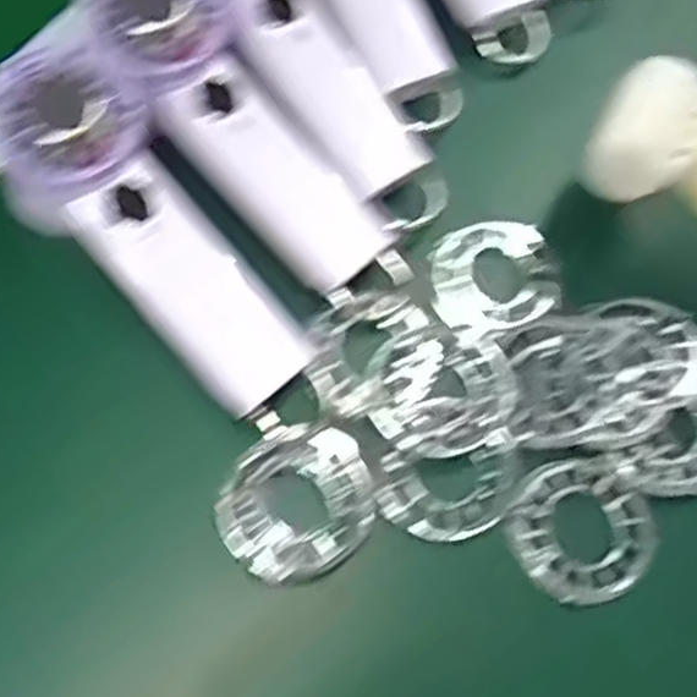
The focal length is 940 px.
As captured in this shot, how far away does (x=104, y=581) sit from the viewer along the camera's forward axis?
74.9 cm

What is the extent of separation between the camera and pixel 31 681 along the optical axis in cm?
69.2

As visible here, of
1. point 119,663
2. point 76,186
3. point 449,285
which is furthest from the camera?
point 119,663

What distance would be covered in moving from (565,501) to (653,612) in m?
0.39

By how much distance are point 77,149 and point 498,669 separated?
1.837 ft

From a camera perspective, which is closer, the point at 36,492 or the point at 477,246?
the point at 477,246

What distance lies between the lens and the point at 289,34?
429 mm

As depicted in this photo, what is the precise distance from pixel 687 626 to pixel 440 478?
0.42 metres

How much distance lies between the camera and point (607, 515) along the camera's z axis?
0.40 meters

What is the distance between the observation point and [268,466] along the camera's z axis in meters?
0.39

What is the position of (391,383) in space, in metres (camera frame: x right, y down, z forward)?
(0.019, 0.015, 0.408)

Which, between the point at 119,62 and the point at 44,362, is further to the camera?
the point at 44,362

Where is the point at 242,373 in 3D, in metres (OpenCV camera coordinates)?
(-0.044, 0.010, 0.390)

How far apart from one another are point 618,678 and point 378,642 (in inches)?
7.39

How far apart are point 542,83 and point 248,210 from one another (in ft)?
0.63

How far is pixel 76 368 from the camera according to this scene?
0.78m

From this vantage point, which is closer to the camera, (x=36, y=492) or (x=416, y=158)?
(x=416, y=158)

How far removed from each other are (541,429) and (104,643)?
46.8 cm

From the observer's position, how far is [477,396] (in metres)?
0.41

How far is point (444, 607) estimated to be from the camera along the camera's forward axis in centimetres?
77.7

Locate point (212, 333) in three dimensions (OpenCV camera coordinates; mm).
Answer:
(-57, -7, 392)

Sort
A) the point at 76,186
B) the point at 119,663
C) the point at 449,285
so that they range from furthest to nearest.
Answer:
the point at 119,663, the point at 449,285, the point at 76,186

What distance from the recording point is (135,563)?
763 mm
